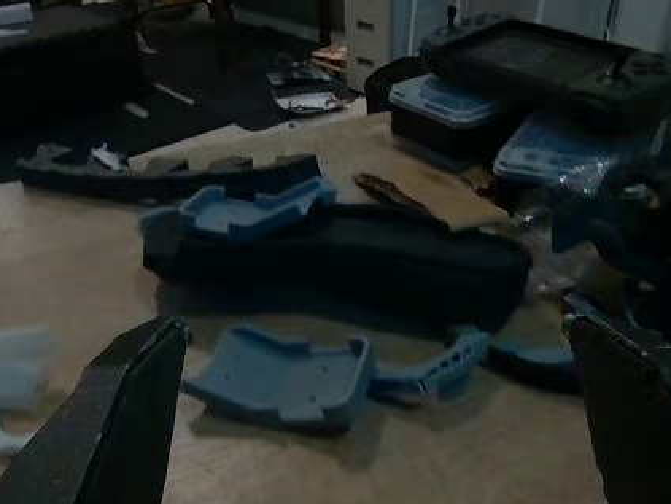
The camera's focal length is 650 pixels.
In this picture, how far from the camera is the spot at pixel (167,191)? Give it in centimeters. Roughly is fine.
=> 43 centimeters
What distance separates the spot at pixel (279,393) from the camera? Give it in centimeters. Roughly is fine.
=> 28 centimeters
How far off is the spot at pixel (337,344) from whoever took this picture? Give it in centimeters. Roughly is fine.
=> 31 centimeters
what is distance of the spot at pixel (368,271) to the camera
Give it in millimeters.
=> 320 millimeters
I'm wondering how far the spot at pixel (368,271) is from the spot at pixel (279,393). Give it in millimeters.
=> 76 millimeters
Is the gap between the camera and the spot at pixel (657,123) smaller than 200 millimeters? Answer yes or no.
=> no
